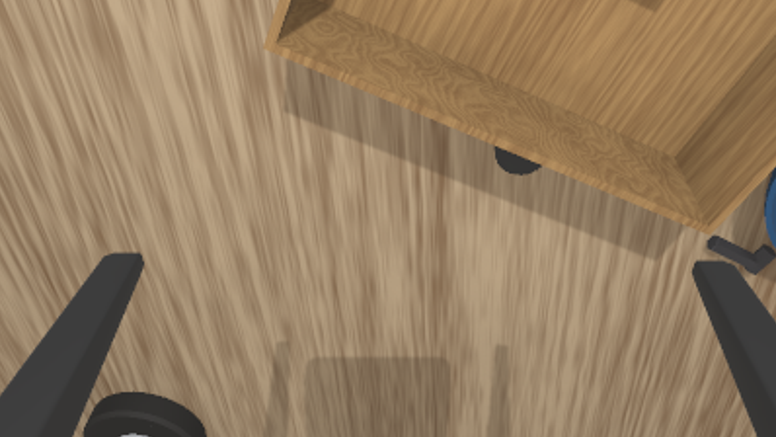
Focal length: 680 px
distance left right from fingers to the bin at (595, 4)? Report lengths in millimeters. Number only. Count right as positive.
81
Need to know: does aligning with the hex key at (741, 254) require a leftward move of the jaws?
nope
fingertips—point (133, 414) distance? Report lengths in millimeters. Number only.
438
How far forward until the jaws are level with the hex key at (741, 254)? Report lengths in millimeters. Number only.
196
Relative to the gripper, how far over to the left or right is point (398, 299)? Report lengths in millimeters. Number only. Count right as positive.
-7
